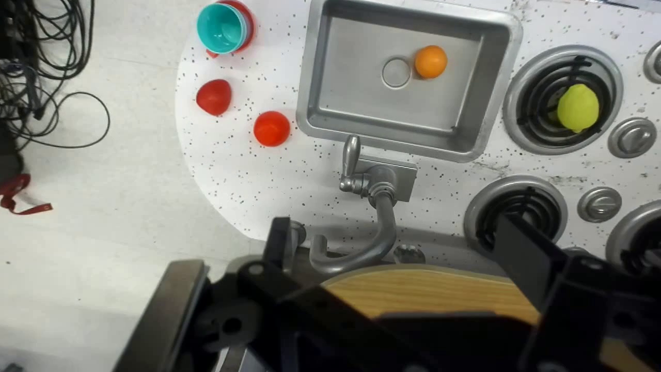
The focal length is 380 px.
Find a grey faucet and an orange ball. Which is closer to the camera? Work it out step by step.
Grey faucet: pixel (384, 222), depth ≈ 40.4 cm
Orange ball: pixel (430, 61), depth ≈ 49.3 cm
Comparison: 40.4 < 49.3
Closer: grey faucet
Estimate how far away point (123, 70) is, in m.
1.048
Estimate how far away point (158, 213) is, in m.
1.212
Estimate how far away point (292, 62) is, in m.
0.477
